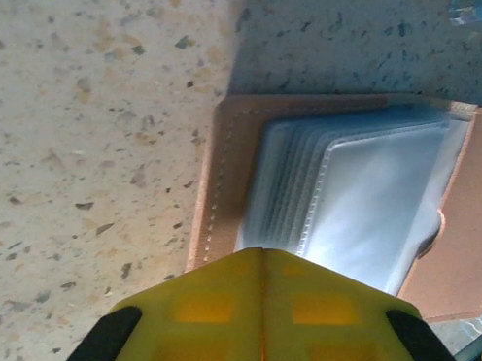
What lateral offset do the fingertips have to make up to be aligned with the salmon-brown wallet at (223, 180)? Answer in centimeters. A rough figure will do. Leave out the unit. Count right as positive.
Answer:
-1
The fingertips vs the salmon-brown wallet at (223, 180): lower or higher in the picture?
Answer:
lower
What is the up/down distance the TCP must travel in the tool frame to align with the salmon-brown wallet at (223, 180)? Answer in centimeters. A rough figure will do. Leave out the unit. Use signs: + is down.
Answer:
-2
